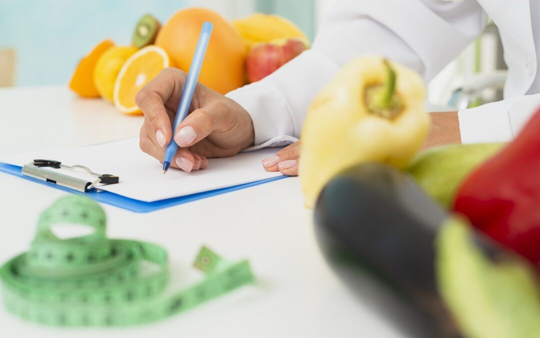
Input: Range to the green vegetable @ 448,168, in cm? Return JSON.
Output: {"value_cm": 52.8}
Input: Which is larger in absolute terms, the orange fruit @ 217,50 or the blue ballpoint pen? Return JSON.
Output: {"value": "blue ballpoint pen"}
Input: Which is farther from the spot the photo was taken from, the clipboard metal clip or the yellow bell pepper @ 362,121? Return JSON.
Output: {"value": "clipboard metal clip"}
